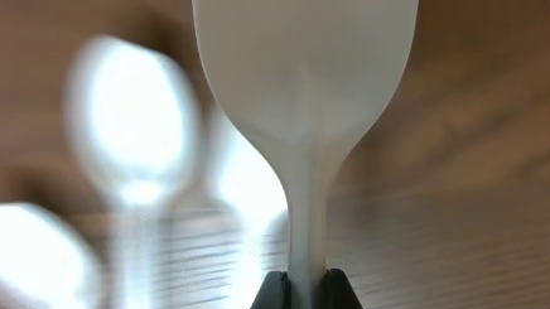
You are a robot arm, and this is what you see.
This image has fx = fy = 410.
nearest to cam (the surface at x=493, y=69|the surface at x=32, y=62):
The surface at x=493, y=69.
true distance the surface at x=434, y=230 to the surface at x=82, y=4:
17.6 centimetres.
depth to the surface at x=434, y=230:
17.5 centimetres.
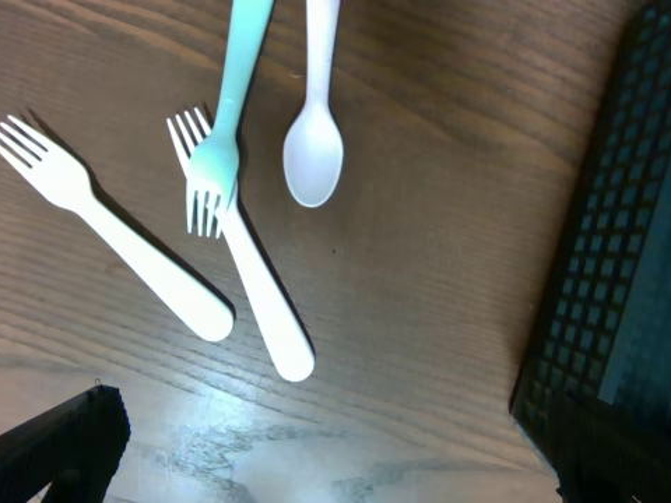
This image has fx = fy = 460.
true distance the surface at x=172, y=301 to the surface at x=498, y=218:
19.4 centimetres.
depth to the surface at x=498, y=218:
27.1 centimetres.
